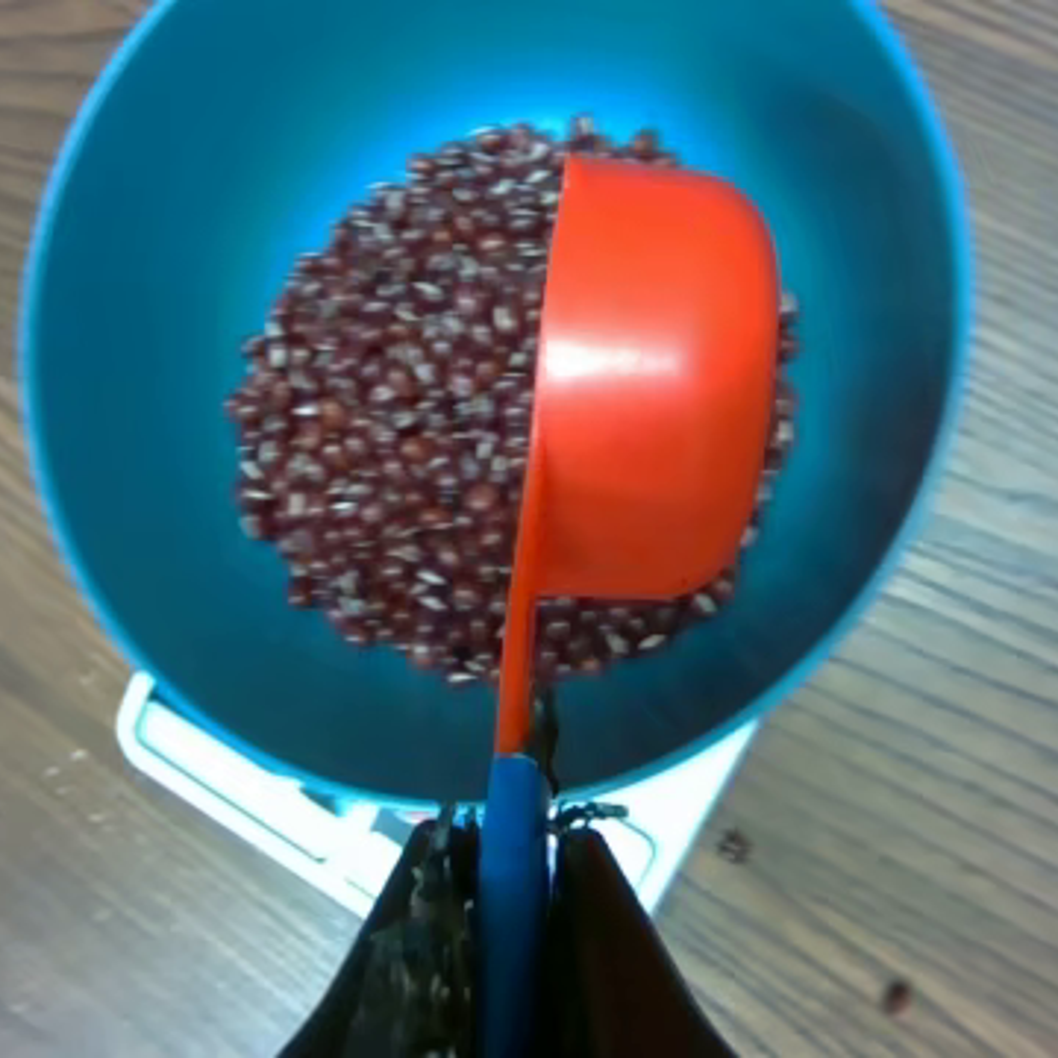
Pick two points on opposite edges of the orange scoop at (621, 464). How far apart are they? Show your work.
Actual span ≈ 2.9 cm
Endpoints: (531, 454), (756, 481)
Span in the image = sqrt((756 - 531)^2 + (481 - 454)^2) = 227 px
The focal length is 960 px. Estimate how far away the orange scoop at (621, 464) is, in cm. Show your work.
Depth = focal length * actual span / span in the image = 960 * 2.9 / 227 = 12.3 cm
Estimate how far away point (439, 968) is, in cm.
6.4
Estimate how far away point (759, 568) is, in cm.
19.8
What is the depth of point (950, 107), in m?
0.244
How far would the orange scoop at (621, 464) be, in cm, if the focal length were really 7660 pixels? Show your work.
Depth = focal length * actual span / span in the image = 7660 * 2.9 / 227 = 97.9 cm
